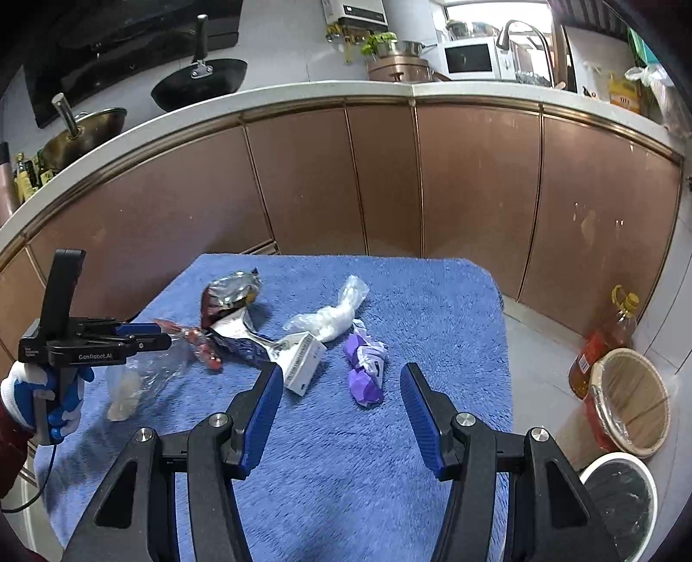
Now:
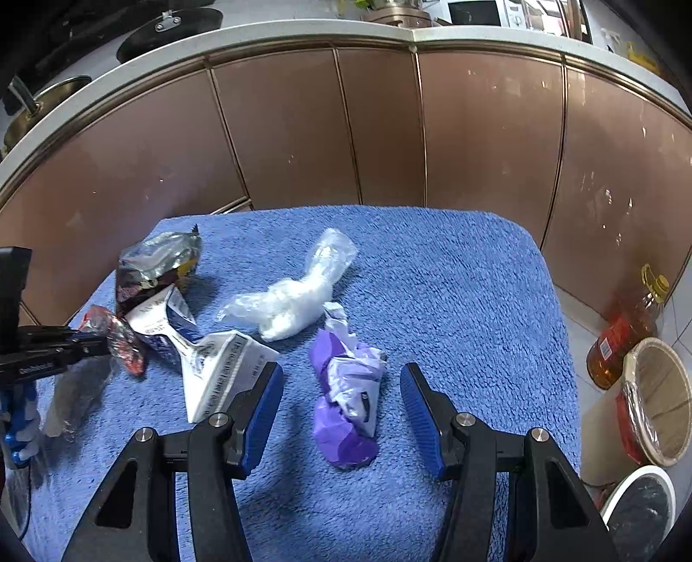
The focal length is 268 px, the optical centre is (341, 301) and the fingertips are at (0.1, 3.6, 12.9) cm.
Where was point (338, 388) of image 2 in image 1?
[363, 359]
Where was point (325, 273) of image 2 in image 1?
[350, 303]
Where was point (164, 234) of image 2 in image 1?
[231, 273]
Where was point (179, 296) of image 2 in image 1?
[248, 316]
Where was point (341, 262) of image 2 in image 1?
[360, 297]
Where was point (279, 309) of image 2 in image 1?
[324, 324]
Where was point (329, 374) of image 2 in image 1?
[358, 354]
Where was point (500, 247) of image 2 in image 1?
[464, 285]
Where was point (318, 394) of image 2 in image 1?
[349, 370]
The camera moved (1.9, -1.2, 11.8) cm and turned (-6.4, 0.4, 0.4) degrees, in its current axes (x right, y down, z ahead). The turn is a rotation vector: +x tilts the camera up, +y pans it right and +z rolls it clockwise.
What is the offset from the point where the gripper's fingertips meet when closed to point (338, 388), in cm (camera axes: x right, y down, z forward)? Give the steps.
Match in image 1: (363, 359)
Lens distortion: small
With the camera's turn undone = (363, 359) rotated by (6.4, -0.4, -0.4) degrees = (361, 328)
Shift in y = 328 - 388 = -60 px
Pixels from centre = 328 - 301 = 27 px
Depth = (focal length * move down - pixels from centre * move ahead) / shift = (268 * (-1.2) - 27 * 11.8) / (-60) = (-321.6 - 318.6) / (-60) = -640.2 / (-60) = 10.7 cm
Right of the camera = (x - centre x) * depth / focal length = (338 - 341) * 10.7 / 268 = -0.1 cm
Down from the camera = (y - centre y) * depth / focal length = (388 - 301) * 10.7 / 268 = 3.5 cm
From the fingertips = (right, down, depth) - fingertips = (-0.1, 3.5, 10.7) - (0.1, 3.6, 12.9) = (-0.2, -0.1, -2.2) cm
If I closed now, would that point be between the fingertips? yes
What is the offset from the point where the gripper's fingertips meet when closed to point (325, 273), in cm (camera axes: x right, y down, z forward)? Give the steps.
Match in image 1: (350, 303)
Lens distortion: small
With the camera's turn undone = (350, 303) rotated by (6.4, -0.4, -0.4) degrees = (348, 273)
Shift in x = 348 - 325 = 23 px
Pixels from centre = 348 - 341 = 7 px
Depth = (focal length * move right - pixels from centre * move ahead) / shift = (268 * 1.9 - 7 * 11.8) / 23 = (509.2 - 82.6) / 23 = 426.6 / 23 = 18.5 cm
Right of the camera = (x - centre x) * depth / focal length = (325 - 341) * 18.5 / 268 = -1.1 cm
Down from the camera = (y - centre y) * depth / focal length = (273 - 301) * 18.5 / 268 = -1.9 cm
From the fingertips = (right, down, depth) - fingertips = (-1.1, -1.9, 18.5) - (0.1, 3.6, 12.9) = (-1.2, -5.5, 5.6) cm
If I closed now, would that point be between the fingertips? no
